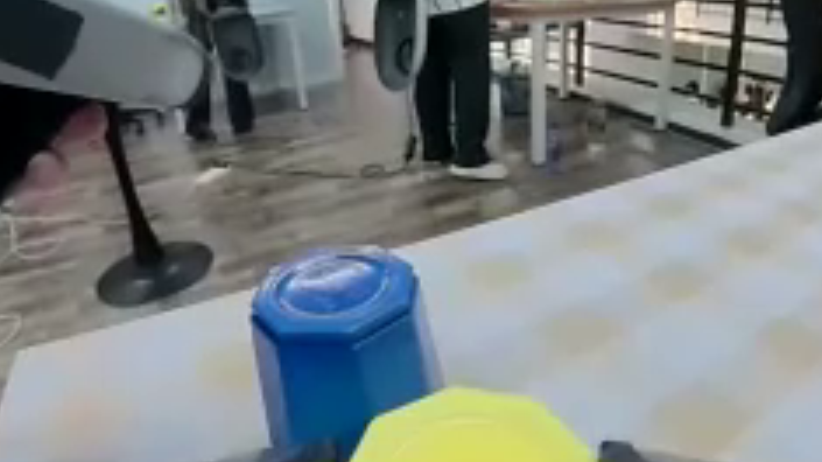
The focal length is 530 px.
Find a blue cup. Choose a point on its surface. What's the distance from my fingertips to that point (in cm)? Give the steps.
Where the fingertips would meet: at (440, 444), depth: about 10.7 cm
Blue cup: at (341, 330), depth: about 12.7 cm
Forward = object depth - fingertip depth = 12.7 - 10.7 = 2.0 cm
Right of the fingertips: about -2.6 cm
Down from the fingertips: about -2.0 cm
Total distance = sqrt(forward^2 + right^2 + down^2) = sqrt(2.0^2 + (-2.6)^2 + (-2.0)^2) = 3.8 cm
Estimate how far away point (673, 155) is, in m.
2.54
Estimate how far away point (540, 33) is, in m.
2.24
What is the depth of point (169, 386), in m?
0.21
